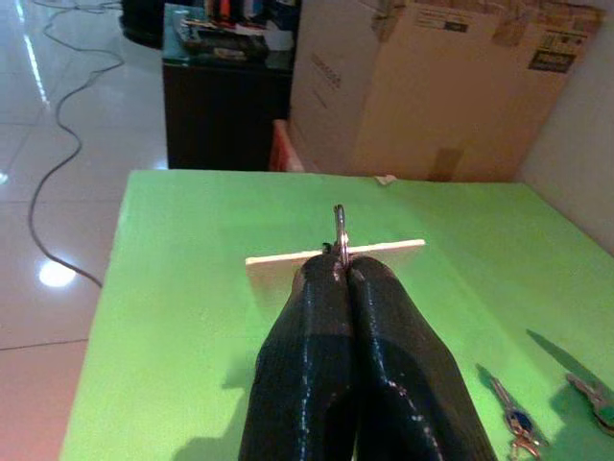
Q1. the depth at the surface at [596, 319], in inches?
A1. 15.8 inches

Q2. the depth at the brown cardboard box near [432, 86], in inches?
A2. 19.8 inches

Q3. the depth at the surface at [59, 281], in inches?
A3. 37.7 inches

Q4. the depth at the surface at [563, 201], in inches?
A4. 23.2 inches

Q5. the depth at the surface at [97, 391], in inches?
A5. 10.0 inches

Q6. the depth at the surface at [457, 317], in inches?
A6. 14.4 inches

